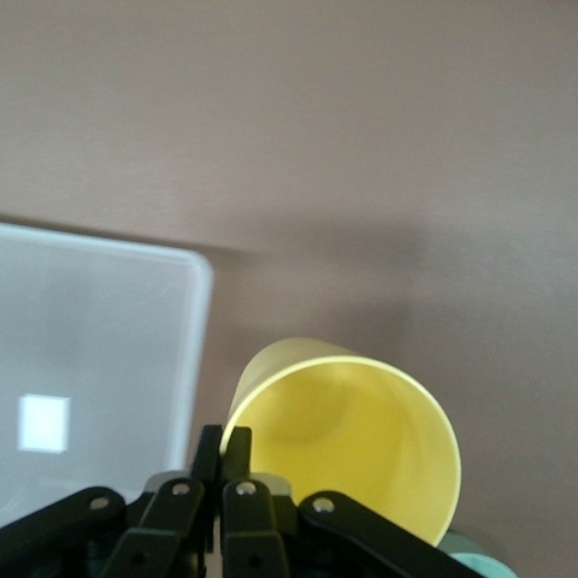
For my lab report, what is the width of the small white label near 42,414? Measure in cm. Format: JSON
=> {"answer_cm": 3.9}
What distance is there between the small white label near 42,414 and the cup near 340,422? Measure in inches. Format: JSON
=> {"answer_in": 10.1}
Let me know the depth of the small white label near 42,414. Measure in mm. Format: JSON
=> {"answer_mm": 371}
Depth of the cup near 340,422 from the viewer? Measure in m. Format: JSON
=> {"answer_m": 0.228}
